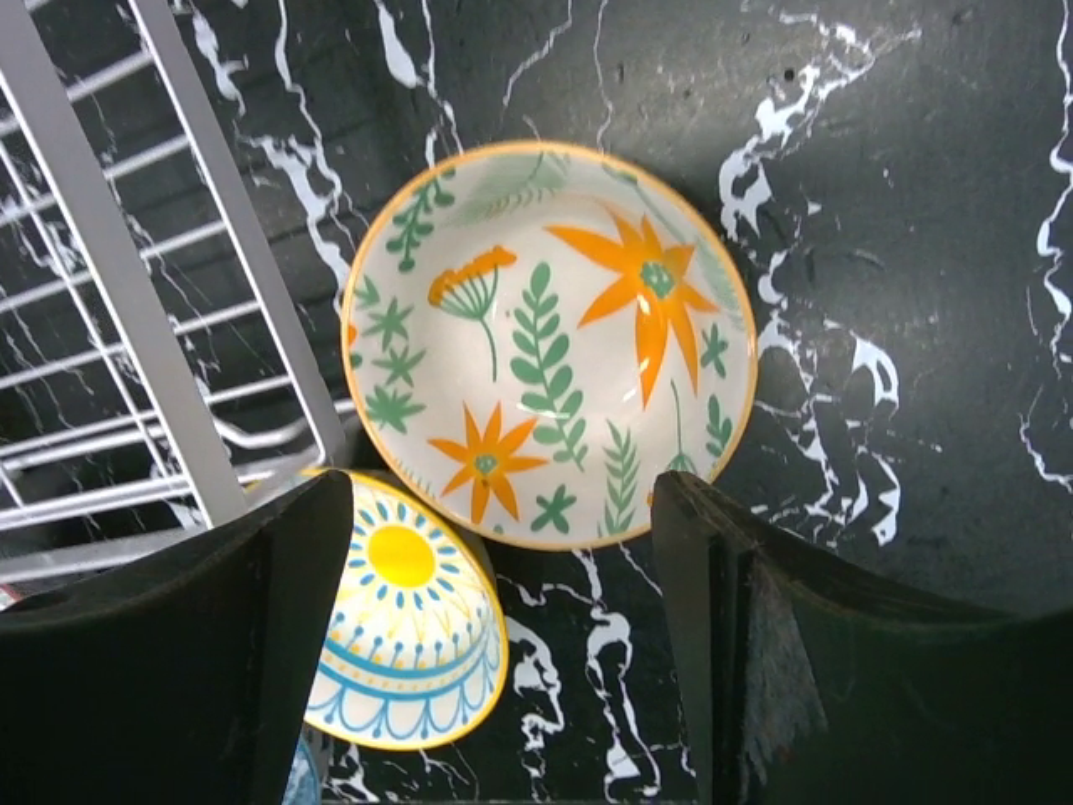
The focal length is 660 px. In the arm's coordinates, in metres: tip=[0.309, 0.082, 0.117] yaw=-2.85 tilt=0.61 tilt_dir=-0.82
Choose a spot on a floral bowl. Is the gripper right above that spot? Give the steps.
Floral bowl: pixel (549, 331)
Spot straight below the gripper: (585, 372)
Gap right in the image ≈ -0.014 m
Gap up in the image ≈ 0.014 m
Image right, in the arm's axes = (cos(yaw), sin(yaw)) = (cos(-2.85), sin(-2.85)) = (-0.958, -0.287)
Image up, in the arm's axes = (-sin(yaw), cos(yaw)) = (0.287, -0.958)
Move = gap right · image right + gap up · image up = -0.014 · (-0.958, -0.287) + 0.014 · (0.287, -0.958) = (0.017, -0.009) m
New position = tip + move = (0.309, 0.082) + (0.017, -0.009) = (0.326, 0.073) m
Distance to move = √(0.017² + (-0.009)²) = 0.019 m
Lined up (within 0.02 m)? 0.019 < 0.02, so yes
